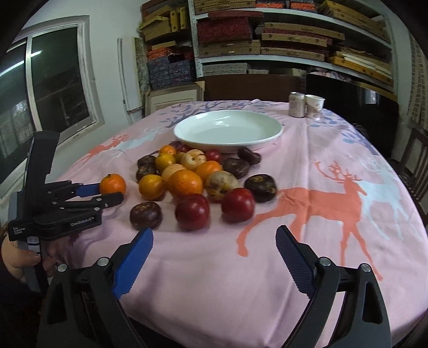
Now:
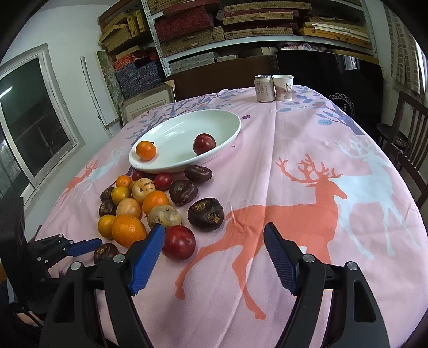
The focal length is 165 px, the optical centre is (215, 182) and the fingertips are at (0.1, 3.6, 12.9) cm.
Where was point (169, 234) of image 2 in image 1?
[233, 194]
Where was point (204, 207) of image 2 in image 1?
[262, 179]
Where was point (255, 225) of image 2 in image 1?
[303, 200]
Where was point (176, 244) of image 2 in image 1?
[243, 202]
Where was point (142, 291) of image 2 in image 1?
[201, 246]
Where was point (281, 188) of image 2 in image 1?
[318, 179]
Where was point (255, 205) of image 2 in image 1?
[300, 187]
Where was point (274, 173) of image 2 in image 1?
[311, 169]
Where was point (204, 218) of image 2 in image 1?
[262, 188]
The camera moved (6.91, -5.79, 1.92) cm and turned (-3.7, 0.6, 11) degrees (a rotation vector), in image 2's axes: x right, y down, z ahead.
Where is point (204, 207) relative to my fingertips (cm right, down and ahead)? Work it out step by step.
Match in image 1: (262, 179)
Lens distortion: small
With the camera's turn undone = (262, 179) rotated by (3.7, -0.6, -11) degrees = (258, 160)
Shift in x = 258 - 204 = 54 px
Pixels from centre = 258 - 215 = 43 px
Depth = (focal length * move right - pixels from centre * move ahead) / shift = (165 * 6.91 - 43 * 1.92) / 54 = (1140.15 - 82.56) / 54 = 1057.59 / 54 = 19.6 cm
Right of the camera = (x - centre x) * depth / focal length = (204 - 215) * 19.6 / 165 = -1.3 cm
Down from the camera = (y - centre y) * depth / focal length = (207 - 182) * 19.6 / 165 = 3.0 cm
Offset = (right, down, depth) - fingertips = (-1.3, 3.0, 19.6) - (0.1, 3.6, 12.9) = (-1.4, -0.6, 6.7) cm
If I closed now, would that point be between the fingertips? no
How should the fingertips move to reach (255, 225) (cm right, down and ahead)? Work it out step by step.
Match in image 1: (303, 200)
Lens distortion: significant, but it mostly cancels in the depth
With the camera's turn undone = (303, 200) rotated by (3.7, -0.6, -11) degrees = (301, 172)
Shift in y = 172 - 225 = -53 px
Pixels from centre = 172 - 182 = -10 px
Depth = (focal length * move down - pixels from centre * move ahead) / shift = (165 * (-5.79) - (-10) * 1.92) / (-53) = (-955.35 - (-19.2)) / (-53) = -936.15 / (-53) = 17.7 cm
Right of the camera: about 4.5 cm
Down from the camera: about 4.8 cm
Offset = (right, down, depth) - fingertips = (4.5, 4.8, 17.7) - (0.1, 3.6, 12.9) = (4.4, 1.2, 4.8) cm
If I closed now, would that point be between the fingertips? no
